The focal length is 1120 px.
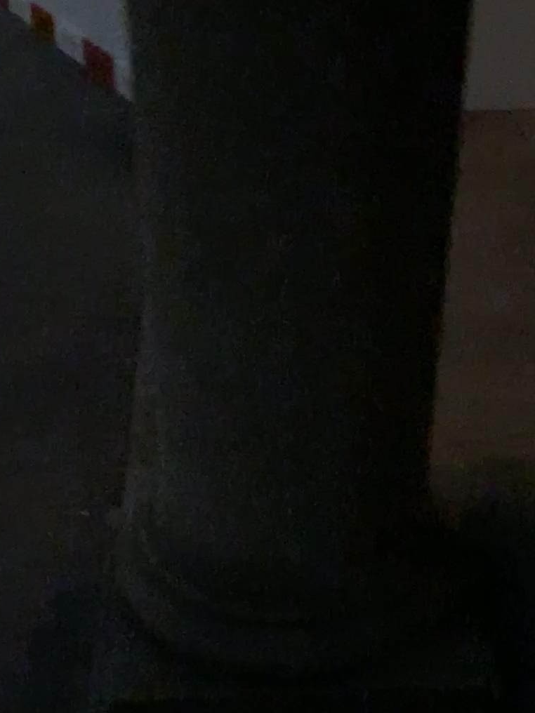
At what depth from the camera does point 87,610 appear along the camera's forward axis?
2131 mm

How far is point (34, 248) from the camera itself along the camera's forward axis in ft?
12.2

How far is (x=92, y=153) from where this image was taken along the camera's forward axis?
462 cm

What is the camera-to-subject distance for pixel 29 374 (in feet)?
9.77

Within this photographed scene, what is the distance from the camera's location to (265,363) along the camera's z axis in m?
1.41

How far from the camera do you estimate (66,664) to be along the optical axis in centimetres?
201

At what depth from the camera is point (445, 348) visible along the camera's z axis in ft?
8.66

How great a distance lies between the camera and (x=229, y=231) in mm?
1334

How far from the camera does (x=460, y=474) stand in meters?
2.06

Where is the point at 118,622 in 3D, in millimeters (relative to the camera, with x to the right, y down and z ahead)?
(-229, 408, 1697)
